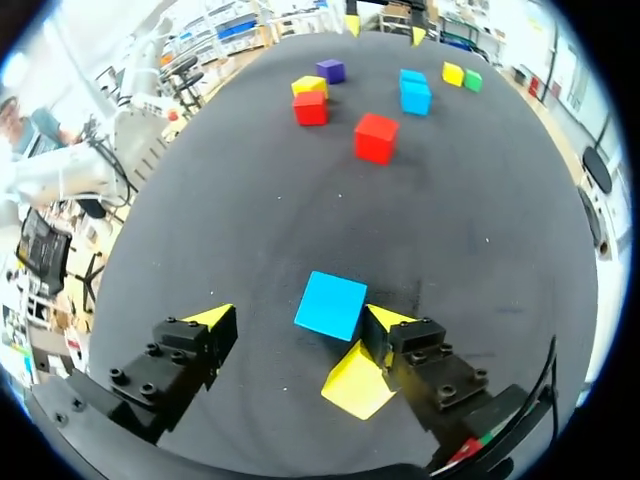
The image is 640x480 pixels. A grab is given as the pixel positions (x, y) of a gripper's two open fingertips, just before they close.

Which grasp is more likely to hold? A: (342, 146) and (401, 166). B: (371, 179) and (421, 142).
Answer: A

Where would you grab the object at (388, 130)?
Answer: [[349, 137], [404, 155]]

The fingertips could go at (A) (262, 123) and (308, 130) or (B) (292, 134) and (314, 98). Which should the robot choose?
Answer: B

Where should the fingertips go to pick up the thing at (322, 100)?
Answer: [[289, 115], [337, 112]]

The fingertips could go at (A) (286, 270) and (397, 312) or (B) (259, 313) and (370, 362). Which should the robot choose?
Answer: A

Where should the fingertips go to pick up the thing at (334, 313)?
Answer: [[294, 296], [375, 321]]

